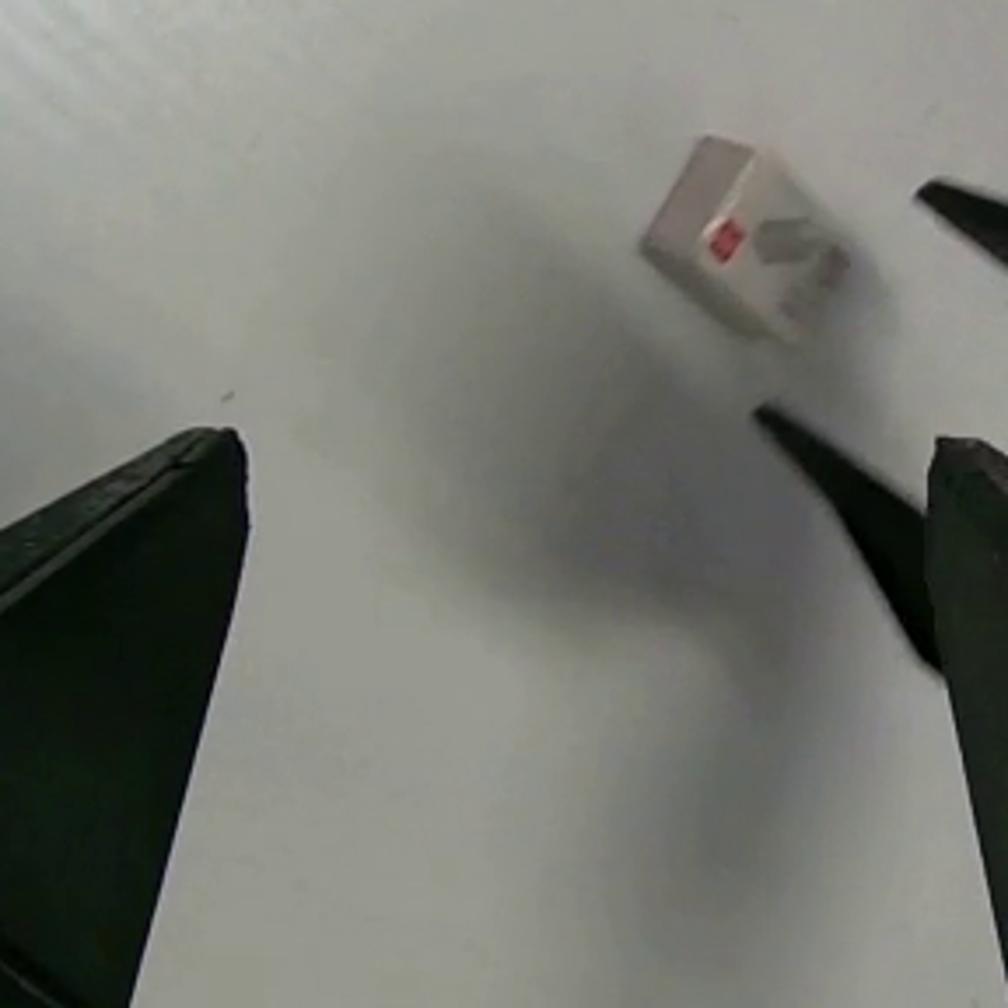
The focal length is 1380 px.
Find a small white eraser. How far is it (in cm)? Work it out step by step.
Pixel: (743, 243)
Edge pixels: (708, 309), (789, 179)
Size in pixels = sqrt((789 - 708)**2 + (309 - 179)**2) = 153 px
Actual size ~ 3.7 cm
Depth = focal length * actual size / size in pixels = 1380 * 3.7 / 153 = 33.4 cm
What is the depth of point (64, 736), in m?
0.10
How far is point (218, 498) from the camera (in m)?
0.14
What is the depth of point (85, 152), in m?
0.23
